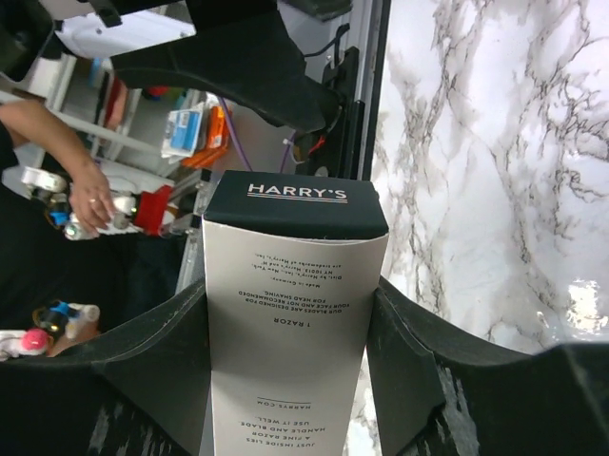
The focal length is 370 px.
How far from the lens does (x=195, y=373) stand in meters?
0.11

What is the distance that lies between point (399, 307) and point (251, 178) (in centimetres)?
6.2

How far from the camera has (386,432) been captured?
102mm

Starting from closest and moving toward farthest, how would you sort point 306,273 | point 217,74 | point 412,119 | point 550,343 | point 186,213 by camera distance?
point 306,273 < point 217,74 < point 550,343 < point 412,119 < point 186,213

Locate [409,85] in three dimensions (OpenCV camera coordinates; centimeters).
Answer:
(11.3, -16.0, 41.1)

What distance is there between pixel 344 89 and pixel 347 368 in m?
0.44

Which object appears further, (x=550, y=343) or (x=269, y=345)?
(x=550, y=343)

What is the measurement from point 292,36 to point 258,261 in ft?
2.34

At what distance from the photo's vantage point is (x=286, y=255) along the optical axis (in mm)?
104

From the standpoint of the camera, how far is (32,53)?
0.18 m

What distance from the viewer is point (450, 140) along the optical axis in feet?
1.14

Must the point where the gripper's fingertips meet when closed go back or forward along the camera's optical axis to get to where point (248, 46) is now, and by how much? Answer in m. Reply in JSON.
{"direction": "forward", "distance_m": 0.060}

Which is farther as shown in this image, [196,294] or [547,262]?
[547,262]

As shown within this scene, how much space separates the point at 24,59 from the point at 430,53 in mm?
361

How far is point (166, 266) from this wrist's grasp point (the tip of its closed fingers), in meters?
0.93

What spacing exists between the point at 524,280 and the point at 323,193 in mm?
213

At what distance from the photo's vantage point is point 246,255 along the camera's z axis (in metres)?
0.11

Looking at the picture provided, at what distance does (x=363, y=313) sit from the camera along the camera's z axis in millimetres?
120

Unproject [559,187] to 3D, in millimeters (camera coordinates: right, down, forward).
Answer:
(177, -30, 258)

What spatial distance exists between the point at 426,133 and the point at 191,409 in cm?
34.2

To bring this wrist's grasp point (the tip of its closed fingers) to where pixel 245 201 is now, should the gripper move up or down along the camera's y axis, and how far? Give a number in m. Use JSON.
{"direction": "up", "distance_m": 0.028}

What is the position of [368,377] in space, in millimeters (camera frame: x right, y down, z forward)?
(59, 141, 356)

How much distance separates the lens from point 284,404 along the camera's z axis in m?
0.13

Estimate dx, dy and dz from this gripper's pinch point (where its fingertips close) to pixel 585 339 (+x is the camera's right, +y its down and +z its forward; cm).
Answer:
(17.6, 4.7, 7.6)

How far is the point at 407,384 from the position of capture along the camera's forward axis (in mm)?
80

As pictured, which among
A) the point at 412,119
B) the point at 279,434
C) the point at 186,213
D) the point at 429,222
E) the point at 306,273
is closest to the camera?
the point at 306,273

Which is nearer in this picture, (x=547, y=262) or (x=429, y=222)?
(x=547, y=262)
